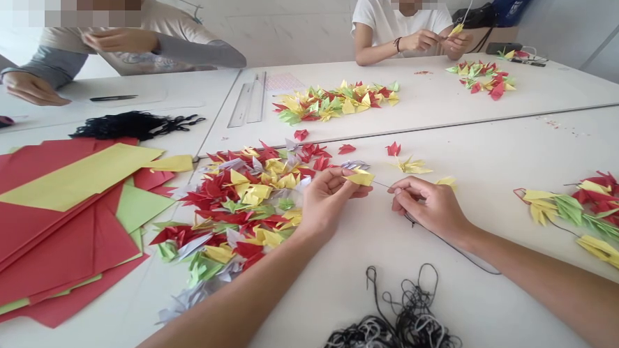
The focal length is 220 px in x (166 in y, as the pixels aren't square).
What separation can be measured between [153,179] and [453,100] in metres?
0.71

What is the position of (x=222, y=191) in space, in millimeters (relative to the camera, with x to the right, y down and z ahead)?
(-129, 34, 418)

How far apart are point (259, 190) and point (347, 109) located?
337 mm

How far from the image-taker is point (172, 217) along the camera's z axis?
0.44m

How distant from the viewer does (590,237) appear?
0.23 meters

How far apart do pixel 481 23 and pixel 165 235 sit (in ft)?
7.14

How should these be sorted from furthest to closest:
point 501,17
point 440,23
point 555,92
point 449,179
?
point 501,17 > point 440,23 > point 555,92 > point 449,179

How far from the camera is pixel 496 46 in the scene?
2.235 ft

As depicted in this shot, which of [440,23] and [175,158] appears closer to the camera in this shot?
[175,158]

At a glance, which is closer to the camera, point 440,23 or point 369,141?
point 369,141

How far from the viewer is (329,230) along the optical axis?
30.8 cm

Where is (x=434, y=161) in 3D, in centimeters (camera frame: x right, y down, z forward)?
(24.0, -3.0, 38.6)

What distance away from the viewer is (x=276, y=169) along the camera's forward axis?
0.45 metres

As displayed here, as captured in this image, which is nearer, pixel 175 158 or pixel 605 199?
pixel 605 199

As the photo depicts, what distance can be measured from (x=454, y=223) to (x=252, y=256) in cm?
27.1

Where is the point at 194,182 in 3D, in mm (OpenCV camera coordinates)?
(-194, 15, 483)

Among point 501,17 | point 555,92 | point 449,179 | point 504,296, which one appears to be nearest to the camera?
point 504,296

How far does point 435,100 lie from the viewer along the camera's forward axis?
1.720 feet

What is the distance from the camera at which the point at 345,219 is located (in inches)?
13.91

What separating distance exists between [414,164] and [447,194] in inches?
4.76

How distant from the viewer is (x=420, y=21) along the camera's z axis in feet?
2.23

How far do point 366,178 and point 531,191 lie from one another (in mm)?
284

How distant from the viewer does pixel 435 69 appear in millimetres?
671
